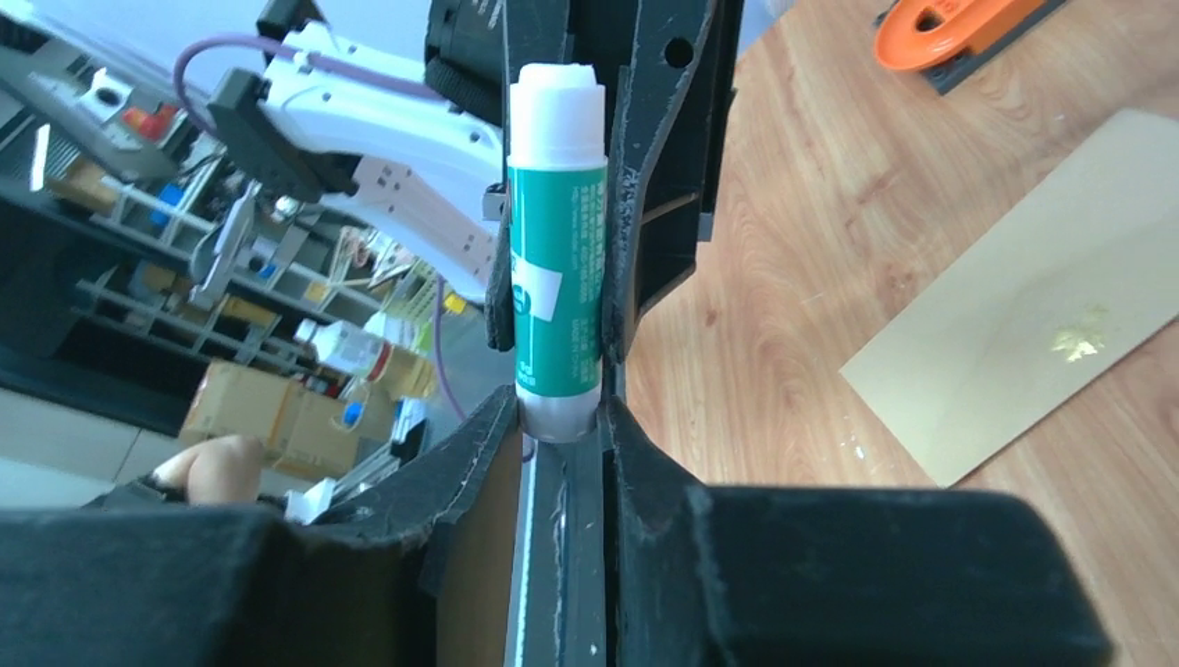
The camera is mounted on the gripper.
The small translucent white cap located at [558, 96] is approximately 1.7 centimetres in width.
